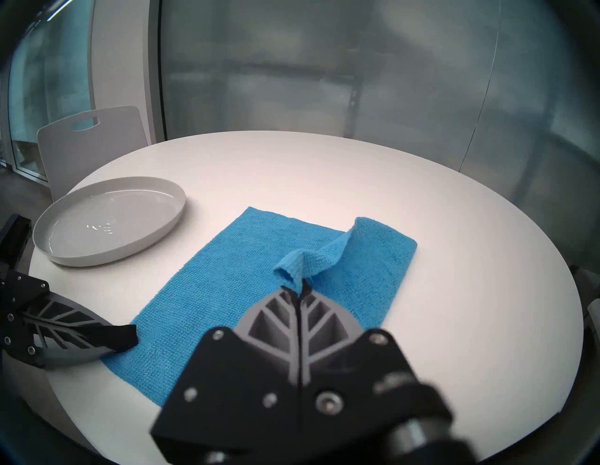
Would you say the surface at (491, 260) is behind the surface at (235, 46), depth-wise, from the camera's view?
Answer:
no
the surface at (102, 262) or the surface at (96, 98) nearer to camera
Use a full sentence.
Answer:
Of the surface at (102, 262) and the surface at (96, 98), the one in front from the camera's view is the surface at (102, 262).
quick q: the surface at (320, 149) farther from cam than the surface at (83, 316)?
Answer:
yes
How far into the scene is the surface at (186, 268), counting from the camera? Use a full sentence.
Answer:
Relative to the camera, the surface at (186, 268) sits at a depth of 8.1 inches.
